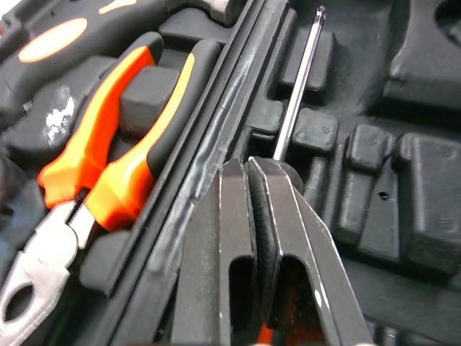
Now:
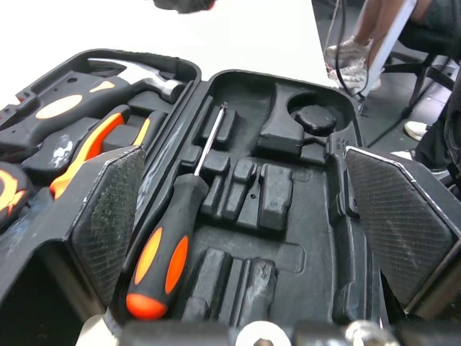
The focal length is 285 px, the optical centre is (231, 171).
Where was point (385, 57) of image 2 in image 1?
out of view
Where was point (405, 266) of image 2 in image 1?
on the gripper
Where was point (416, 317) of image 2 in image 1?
on the gripper
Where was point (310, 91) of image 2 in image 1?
out of view
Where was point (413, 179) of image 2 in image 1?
moved
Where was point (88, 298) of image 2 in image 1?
on the gripper
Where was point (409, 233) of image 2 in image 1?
on the gripper
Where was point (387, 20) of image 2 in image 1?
out of view
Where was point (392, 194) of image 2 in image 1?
on the gripper
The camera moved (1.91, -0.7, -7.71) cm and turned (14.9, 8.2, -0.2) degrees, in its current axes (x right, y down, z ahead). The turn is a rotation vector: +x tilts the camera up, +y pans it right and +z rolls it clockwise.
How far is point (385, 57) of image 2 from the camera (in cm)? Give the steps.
In image 1: out of view, so can't triangulate
Depth by eye ~ 117.5 cm
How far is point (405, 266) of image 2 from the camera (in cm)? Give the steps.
In image 1: it moves with the camera, so can't triangulate
Depth by eye ~ 6.7 cm
